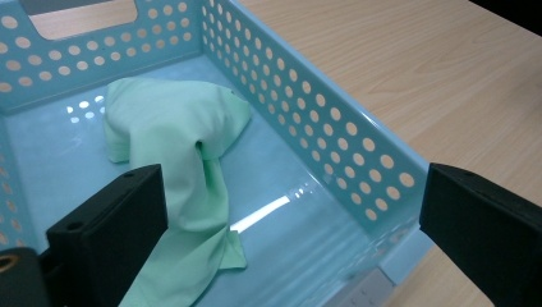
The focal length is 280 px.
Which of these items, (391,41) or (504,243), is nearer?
(504,243)

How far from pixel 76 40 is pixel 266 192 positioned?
0.210 m

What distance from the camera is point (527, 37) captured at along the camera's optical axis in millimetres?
432

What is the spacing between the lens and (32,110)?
0.243 metres

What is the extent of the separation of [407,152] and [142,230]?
13.7cm

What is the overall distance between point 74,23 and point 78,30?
0.048 feet

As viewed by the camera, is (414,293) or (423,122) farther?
(423,122)

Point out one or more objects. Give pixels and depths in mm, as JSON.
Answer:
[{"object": "cloth", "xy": [173, 134], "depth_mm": 162}]

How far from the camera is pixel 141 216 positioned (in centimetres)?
7.7

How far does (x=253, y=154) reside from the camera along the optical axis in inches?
9.51

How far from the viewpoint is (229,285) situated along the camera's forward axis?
180mm

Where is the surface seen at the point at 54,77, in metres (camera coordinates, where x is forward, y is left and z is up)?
(0.245, 0.193, 0.068)

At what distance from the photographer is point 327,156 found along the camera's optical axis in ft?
0.690

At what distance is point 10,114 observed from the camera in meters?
0.238

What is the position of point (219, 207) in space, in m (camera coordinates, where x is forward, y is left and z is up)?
(0.185, 0.035, -0.036)

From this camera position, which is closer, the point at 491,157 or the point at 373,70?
the point at 491,157

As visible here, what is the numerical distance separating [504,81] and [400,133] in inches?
7.95

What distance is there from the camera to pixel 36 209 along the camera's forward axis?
194mm
